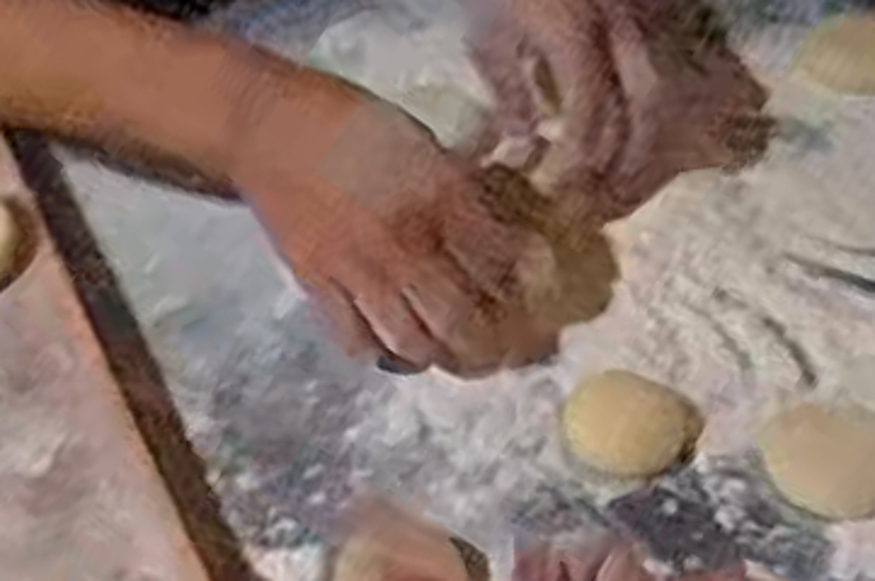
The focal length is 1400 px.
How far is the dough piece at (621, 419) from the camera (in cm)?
61.0
